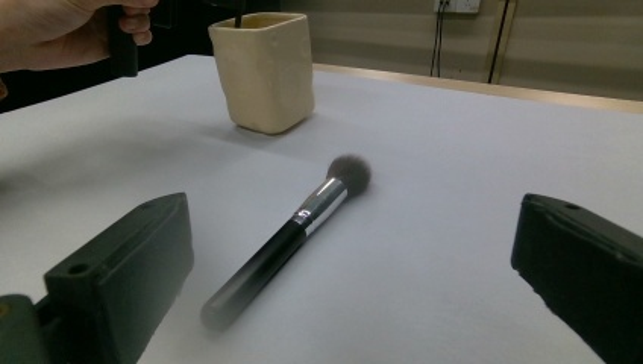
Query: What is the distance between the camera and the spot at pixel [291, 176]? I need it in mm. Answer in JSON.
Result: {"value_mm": 292}
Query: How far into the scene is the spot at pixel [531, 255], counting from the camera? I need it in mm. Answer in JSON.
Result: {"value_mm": 85}
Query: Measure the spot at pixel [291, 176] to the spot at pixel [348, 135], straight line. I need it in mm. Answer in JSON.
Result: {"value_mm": 88}
